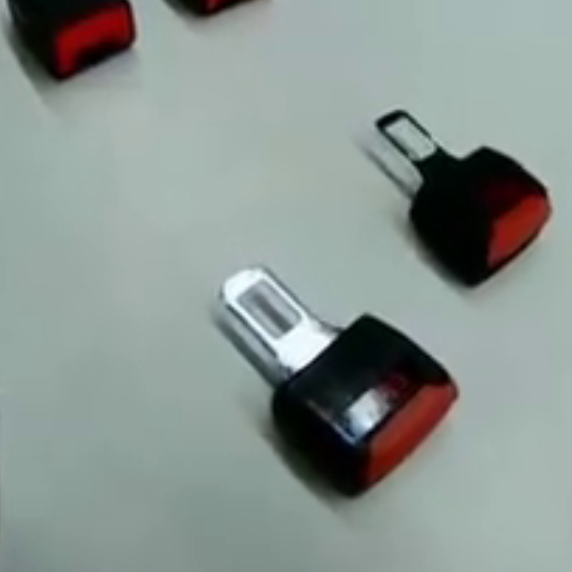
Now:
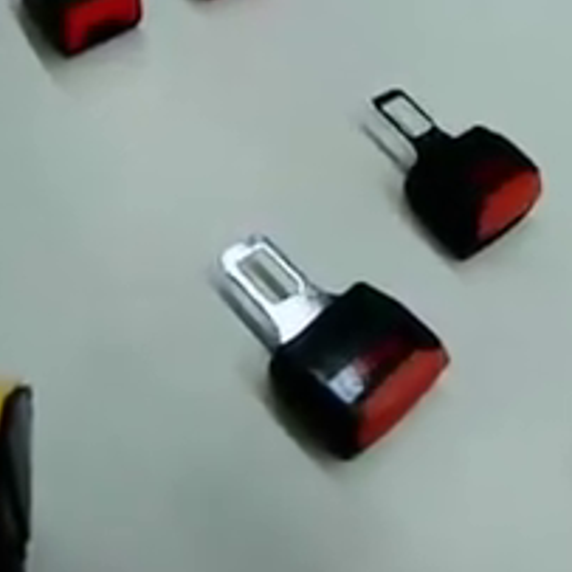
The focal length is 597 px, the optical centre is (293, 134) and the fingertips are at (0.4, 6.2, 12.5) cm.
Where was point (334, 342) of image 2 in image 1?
[339, 377]
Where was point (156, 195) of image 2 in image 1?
[152, 223]
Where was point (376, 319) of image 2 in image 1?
[382, 354]
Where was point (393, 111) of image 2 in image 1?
[396, 133]
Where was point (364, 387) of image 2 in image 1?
[371, 424]
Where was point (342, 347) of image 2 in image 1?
[347, 384]
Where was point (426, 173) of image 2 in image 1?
[432, 197]
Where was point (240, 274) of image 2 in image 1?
[241, 307]
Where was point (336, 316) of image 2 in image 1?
[341, 351]
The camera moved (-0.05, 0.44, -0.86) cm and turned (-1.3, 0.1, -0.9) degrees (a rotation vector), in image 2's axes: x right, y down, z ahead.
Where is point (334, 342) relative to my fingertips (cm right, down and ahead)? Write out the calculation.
In image 1: (339, 377)
Lens distortion: too large to triangulate
Depth ≈ 18.5 cm
Right of the camera ≈ 1.3 cm
Down from the camera ≈ 6.7 cm
Offset = (right, down, depth) − fingertips = (1.3, 6.7, 18.5) − (0.4, 6.2, 12.5) = (0.9, 0.5, 6.0) cm
If I closed now, would that point be between the fingertips? no
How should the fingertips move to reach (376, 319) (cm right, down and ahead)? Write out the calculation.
In image 1: (382, 354)
Lens distortion: too large to triangulate
Depth ≈ 19.1 cm
Right of the camera ≈ 2.8 cm
Down from the camera ≈ 6.2 cm
Offset = (right, down, depth) − fingertips = (2.8, 6.2, 19.1) − (0.4, 6.2, 12.5) = (2.4, 0.0, 6.6) cm
If I closed now, would that point be between the fingertips? no
